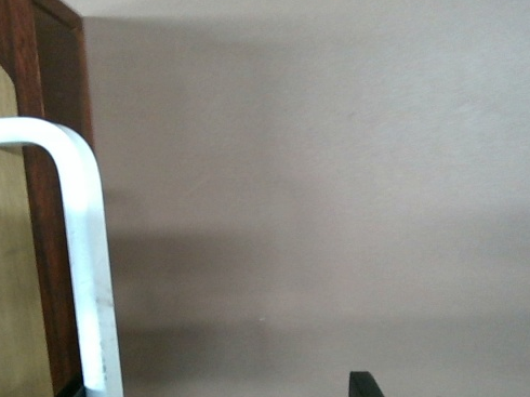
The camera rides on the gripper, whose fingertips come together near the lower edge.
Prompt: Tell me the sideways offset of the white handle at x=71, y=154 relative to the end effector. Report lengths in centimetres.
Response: 4.1 centimetres left.

